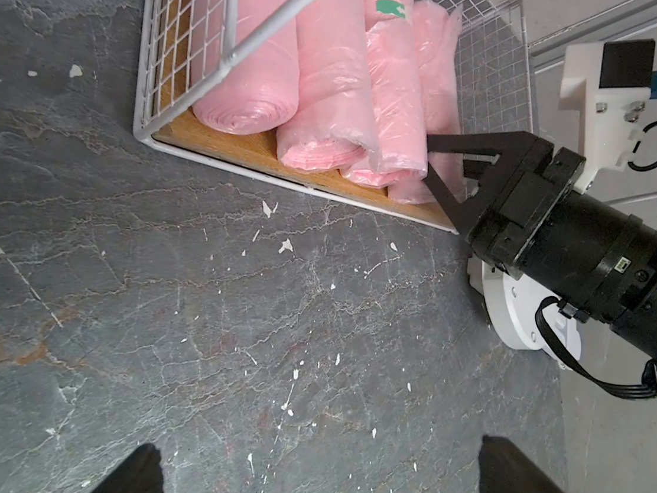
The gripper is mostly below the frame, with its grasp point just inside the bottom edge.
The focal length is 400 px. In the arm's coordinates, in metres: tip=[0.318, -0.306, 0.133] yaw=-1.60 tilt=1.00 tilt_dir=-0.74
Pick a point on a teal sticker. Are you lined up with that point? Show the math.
Teal sticker: at (386, 6)
Going straight down, the gripper lands at: (137, 410)
Gap right in the picture ≈ 0.106 m
Gap up in the picture ≈ 0.220 m
Picture right, in the arm's axes = (cos(yaw), sin(yaw)) = (cos(-1.60), sin(-1.60)) = (-0.029, -1.000)
Picture up, in the arm's axes = (-sin(yaw), cos(yaw)) = (1.000, -0.029)
Move = gap right × picture right + gap up × picture up = 0.106 × (-0.029, -1.000) + 0.220 × (1.000, -0.029) = (0.217, -0.112) m
New position = tip + move = (0.318, -0.306) + (0.217, -0.112) = (0.535, -0.418) m
Distance to move = √(0.217² + (-0.112)²) = 0.244 m
Lined up (within 0.02 m)? 0.244 ≥ 0.02, so no
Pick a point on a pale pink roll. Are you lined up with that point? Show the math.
Pale pink roll: at (251, 102)
Going straight down, the gripper lands at: (137, 410)
Gap right in the picture ≈ 0.017 m
Gap up in the picture ≈ 0.125 m
Picture right, in the arm's axes = (cos(yaw), sin(yaw)) = (cos(-1.60), sin(-1.60)) = (-0.029, -1.000)
Picture up, in the arm's axes = (-sin(yaw), cos(yaw)) = (1.000, -0.029)
Move = gap right × picture right + gap up × picture up = 0.017 × (-0.029, -1.000) + 0.125 × (1.000, -0.029) = (0.125, -0.021) m
New position = tip + move = (0.318, -0.306) + (0.125, -0.021) = (0.443, -0.327) m
Distance to move = √(0.125² + (-0.021)²) = 0.127 m
Lined up (within 0.02 m)? 0.127 ≥ 0.02, so no
